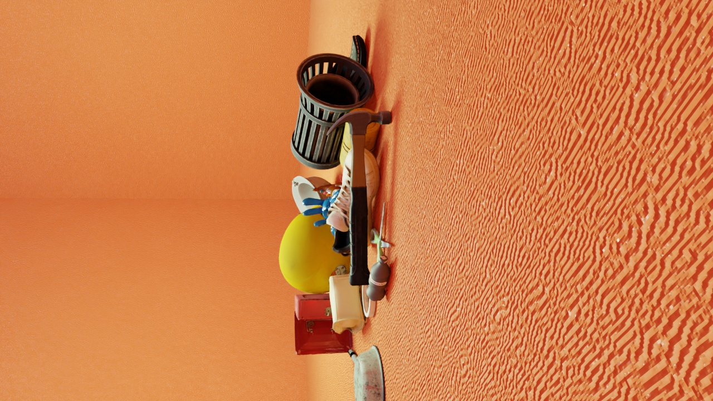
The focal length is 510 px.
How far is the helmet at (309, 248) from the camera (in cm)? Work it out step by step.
Edge pixels: (314, 215), (314, 293)
True span across the line of sight ≈ 20.2 cm
Span in the image = 293 − 215 = 78 px
Depth = focal length × true span / span in the image = 510 × 20.2 / 78 = 132.1 cm
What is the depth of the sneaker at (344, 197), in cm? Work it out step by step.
Edge pixels: (365, 148), (345, 231)
True span across the line of sight ≈ 17.5 cm
Span in the image = √((365 − 345)² + (231 − 148)²) = 85 px
Depth = focal length × true span / span in the image = 510 × 17.5 / 85 = 105.0 cm
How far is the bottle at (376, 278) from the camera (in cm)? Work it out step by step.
Edge pixels: (383, 255), (374, 301)
True span across the line of sight ≈ 8.6 cm
Span in the image = √((383 − 374)² + (301 − 255)²) = 47 px
Depth = focal length × true span / span in the image = 510 × 8.6 / 47 = 93.3 cm
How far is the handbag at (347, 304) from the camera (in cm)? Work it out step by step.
Edge pixels: (346, 274), (352, 332)
True span across the line of sight ≈ 13.9 cm
Span in the image = √((352 − 346)² + (332 − 274)²) = 58 px
Depth = focal length × true span / span in the image = 510 × 13.9 / 58 = 122.2 cm
